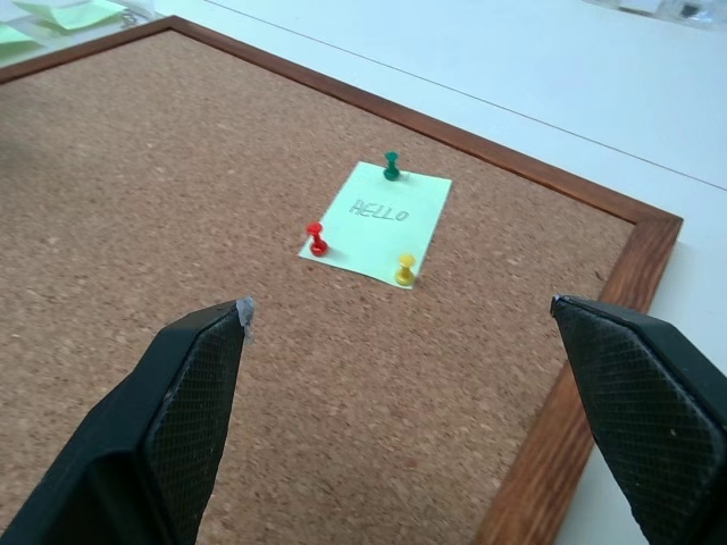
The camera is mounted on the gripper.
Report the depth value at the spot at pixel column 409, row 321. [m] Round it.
About 0.17 m.
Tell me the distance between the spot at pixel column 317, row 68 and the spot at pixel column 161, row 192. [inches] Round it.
About 7 in.
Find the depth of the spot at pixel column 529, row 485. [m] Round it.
About 0.13 m.
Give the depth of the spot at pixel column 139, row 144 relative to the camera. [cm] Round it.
About 24 cm.
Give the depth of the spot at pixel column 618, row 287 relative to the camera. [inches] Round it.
About 7 in.
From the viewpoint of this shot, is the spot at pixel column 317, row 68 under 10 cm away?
No.
